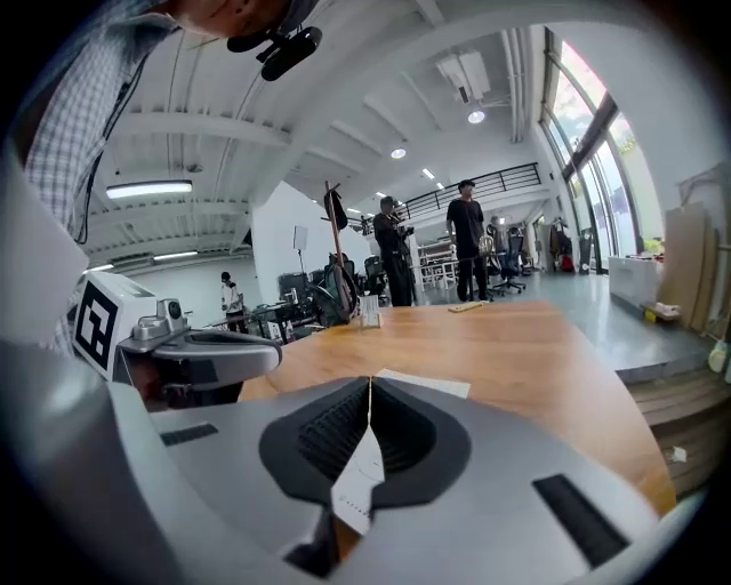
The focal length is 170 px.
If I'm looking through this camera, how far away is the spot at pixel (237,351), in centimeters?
11.0cm
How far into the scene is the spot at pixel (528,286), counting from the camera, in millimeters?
2629mm
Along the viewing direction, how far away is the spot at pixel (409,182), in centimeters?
552.7cm
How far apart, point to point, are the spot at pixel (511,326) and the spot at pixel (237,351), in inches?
25.3in
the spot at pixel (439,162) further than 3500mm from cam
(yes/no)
yes
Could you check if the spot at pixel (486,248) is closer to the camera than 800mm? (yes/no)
no
